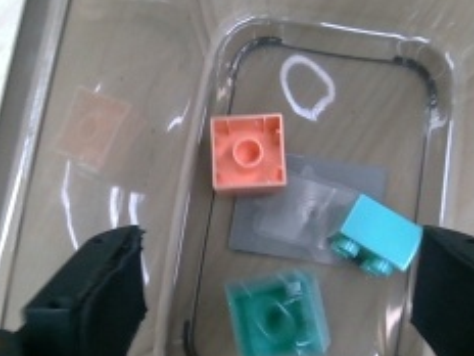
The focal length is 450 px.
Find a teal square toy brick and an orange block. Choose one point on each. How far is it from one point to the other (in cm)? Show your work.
Teal square toy brick: pixel (274, 301), depth ≈ 18.9 cm
Orange block: pixel (248, 136), depth ≈ 19.9 cm
Gap across the image ≈ 7.3 cm
Depth gap = 19.9 − 18.9 = 1.0 cm
Total distance = √(gap across the image² + depth gap²) = √(7.3² + 1.0²) = 7.4 cm
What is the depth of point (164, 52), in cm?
23.0
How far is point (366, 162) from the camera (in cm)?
22.0
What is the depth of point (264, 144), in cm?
19.9
